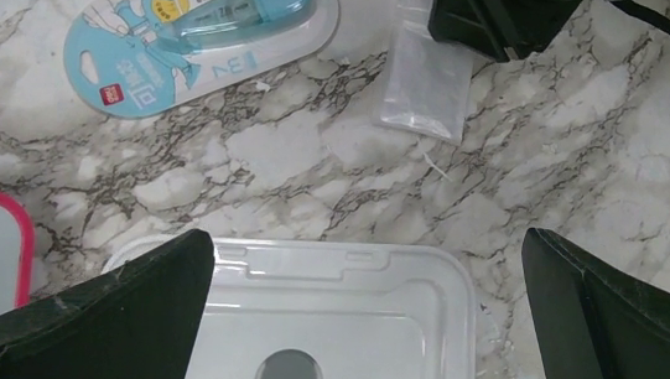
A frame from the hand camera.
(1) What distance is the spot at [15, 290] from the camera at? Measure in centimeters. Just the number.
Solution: 28.6
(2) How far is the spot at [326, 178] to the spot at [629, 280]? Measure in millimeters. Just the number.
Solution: 247
